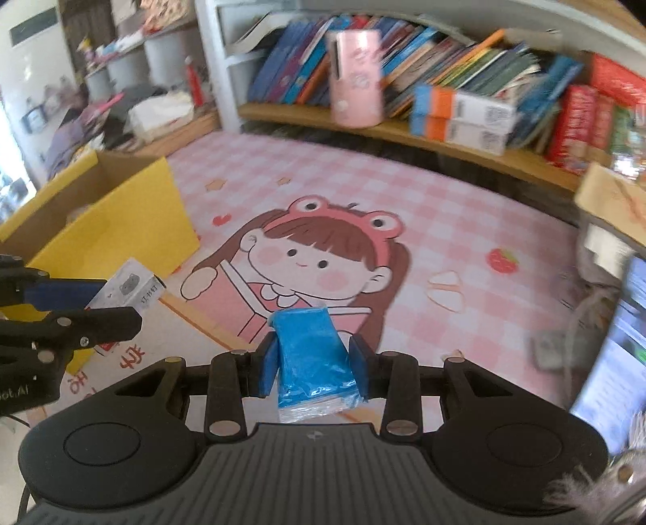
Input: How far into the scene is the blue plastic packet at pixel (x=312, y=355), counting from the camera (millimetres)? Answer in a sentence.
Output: Relative to the camera, the blue plastic packet at pixel (x=312, y=355) sits at a depth of 129 millimetres.
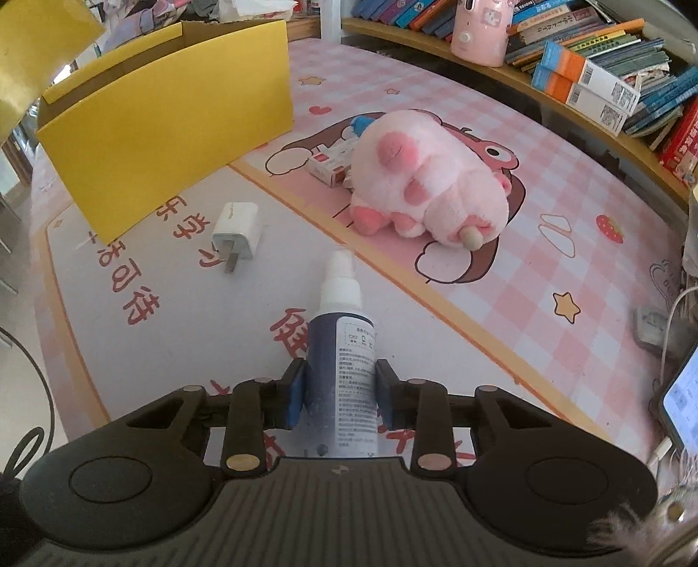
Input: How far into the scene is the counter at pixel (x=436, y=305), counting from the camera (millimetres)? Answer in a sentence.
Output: Relative to the camera, the counter at pixel (x=436, y=305) sits at a depth of 191 millimetres.
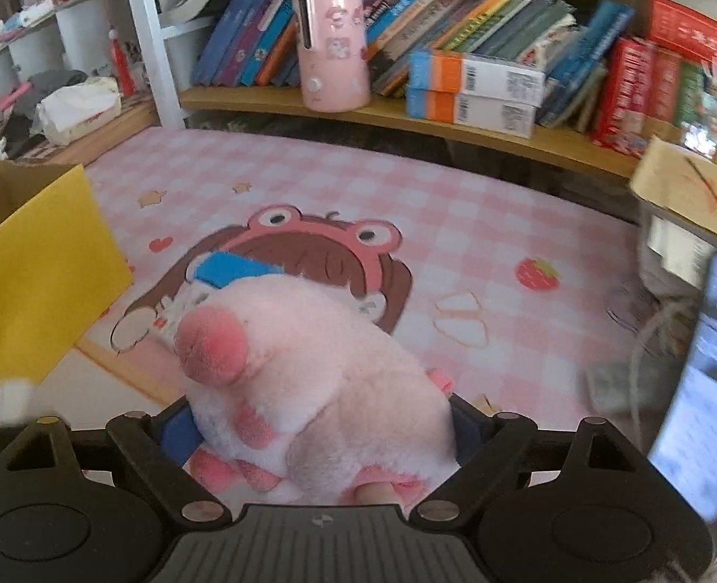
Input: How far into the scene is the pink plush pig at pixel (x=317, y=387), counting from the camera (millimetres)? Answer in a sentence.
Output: Relative to the camera, the pink plush pig at pixel (x=317, y=387) sits at a depth of 97 millimetres.
